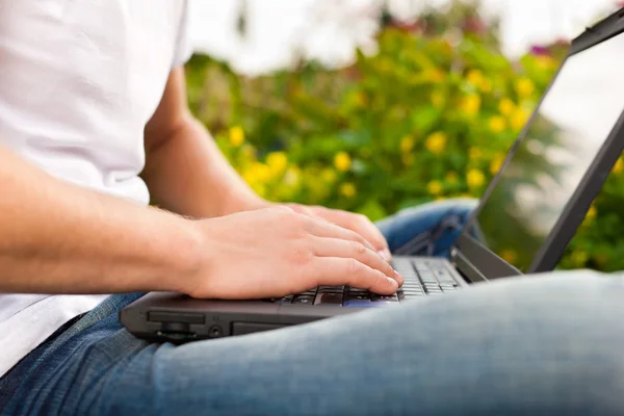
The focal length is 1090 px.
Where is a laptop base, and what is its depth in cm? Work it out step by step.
Pixel: (279, 310)
Edges: (126, 326), (463, 279)
Size in pixels = sqrt((463 - 126)^2 + (326 - 279)^2) = 340 px
True size: about 24.5 cm
Distance from the camera = focal length * true size / size in pixels = 1090 * 24.5 / 340 = 78.5 cm
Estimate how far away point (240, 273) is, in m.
0.804
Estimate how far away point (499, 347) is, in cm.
65.3
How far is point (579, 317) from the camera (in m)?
0.649
